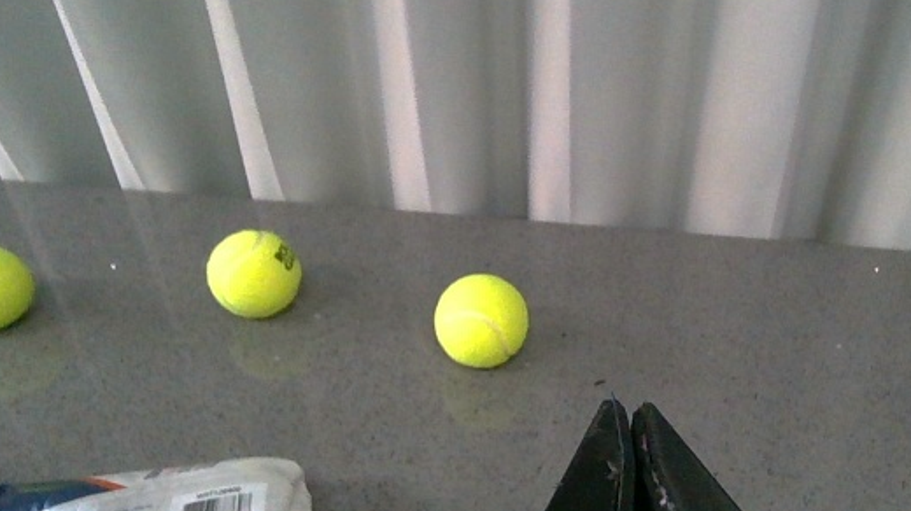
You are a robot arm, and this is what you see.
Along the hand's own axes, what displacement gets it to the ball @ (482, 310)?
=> left: 2.4in, down: 7.8in and forward: 12.8in
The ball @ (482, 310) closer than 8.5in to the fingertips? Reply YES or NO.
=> NO
